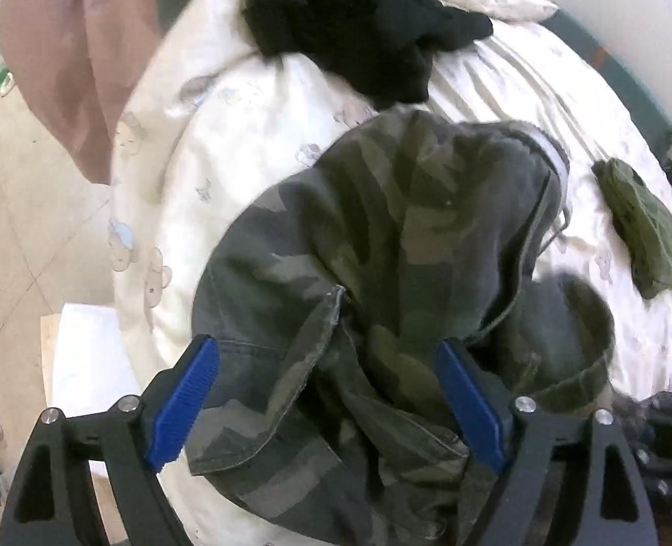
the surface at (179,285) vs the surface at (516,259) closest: the surface at (516,259)
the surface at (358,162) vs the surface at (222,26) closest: the surface at (358,162)
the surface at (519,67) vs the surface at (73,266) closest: the surface at (519,67)
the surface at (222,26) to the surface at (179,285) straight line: 29.5 cm
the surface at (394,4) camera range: 27.8 cm
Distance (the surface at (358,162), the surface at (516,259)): 11.9 cm
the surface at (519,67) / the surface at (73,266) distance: 126.3 cm
